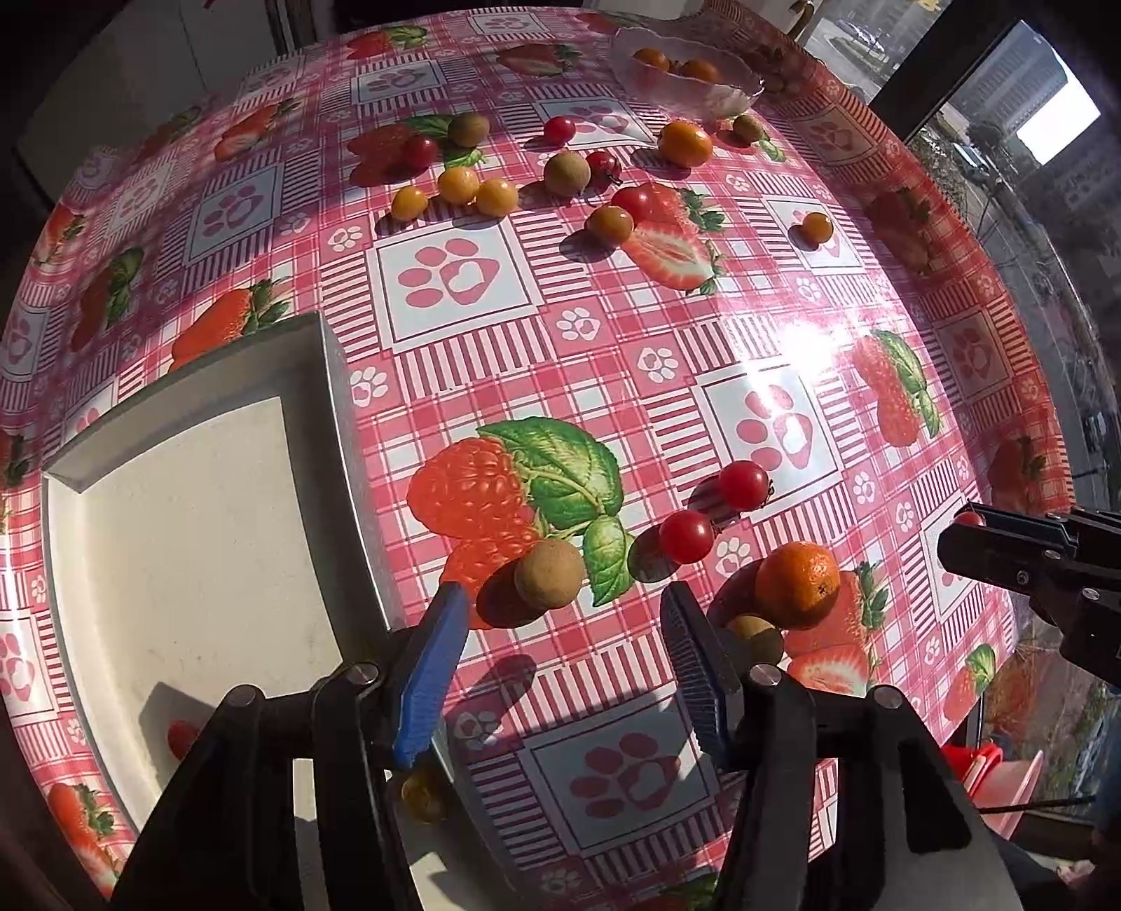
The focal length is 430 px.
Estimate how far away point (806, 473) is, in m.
0.19
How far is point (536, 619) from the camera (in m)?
0.17
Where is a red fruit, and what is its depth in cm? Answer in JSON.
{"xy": [469, 491], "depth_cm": 17.1}
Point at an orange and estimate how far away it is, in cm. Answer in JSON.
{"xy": [799, 577], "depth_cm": 15.3}
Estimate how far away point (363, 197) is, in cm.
19.3
